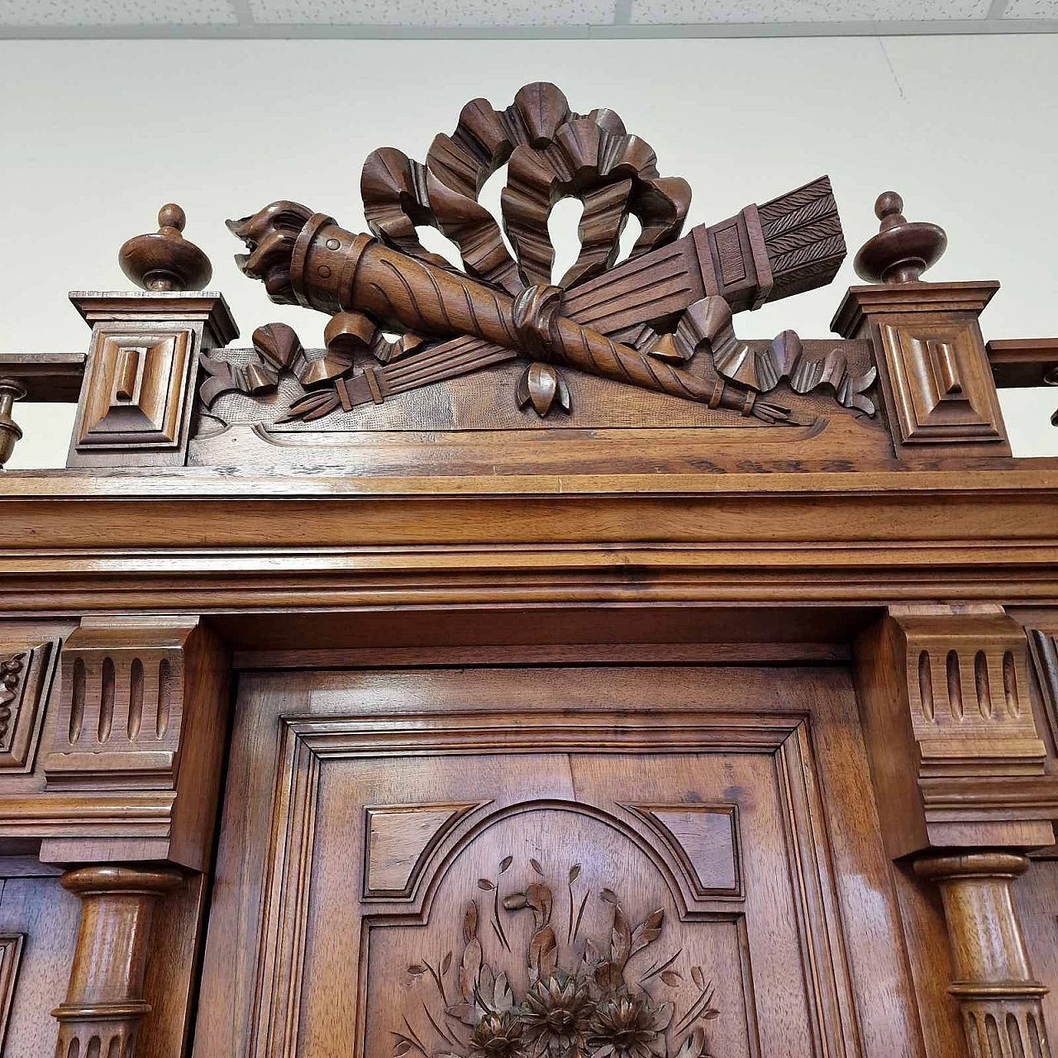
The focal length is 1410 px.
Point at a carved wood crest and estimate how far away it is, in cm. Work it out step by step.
Position in the image: (517, 284)
Edge pixels: (248, 274), (840, 264)
Apparent span = sqrt((840 - 248)^2 + (274 - 264)^2) = 592 px
Actual span ≈ 47.2 cm
Distance = focal length * actual span / apparent span = 1410 * 47.2 / 592 = 112.4 cm
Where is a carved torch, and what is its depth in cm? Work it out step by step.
Position in the image: (452, 302)
Edge pixels: (231, 231), (786, 412)
Apparent span = sqrt((786 - 231)^2 + (412 - 231)^2) = 584 px
Actual span ≈ 45.8 cm
Distance = focal length * actual span / apparent span = 1410 * 45.8 / 584 = 110.6 cm
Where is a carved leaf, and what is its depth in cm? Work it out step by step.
Position in the image: (620, 937)
Edge pixels: (619, 903), (620, 965)
Apparent span = sqrt((620 - 619)^2 + (965 - 903)^2) = 62 px
Actual span ≈ 4.5 cm
Distance = focal length * actual span / apparent span = 1410 * 4.5 / 62 = 102.3 cm
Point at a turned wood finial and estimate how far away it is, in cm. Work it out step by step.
Position in the image: (165, 256)
Edge pixels: (124, 245), (212, 270)
Apparent span = sqrt((212 - 124)^2 + (270 - 245)^2) = 91 px
Actual span ≈ 7.3 cm
Distance = focal length * actual span / apparent span = 1410 * 7.3 / 91 = 113.1 cm
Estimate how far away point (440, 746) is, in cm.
107.9
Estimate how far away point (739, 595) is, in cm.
103.0
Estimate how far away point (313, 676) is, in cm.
109.8
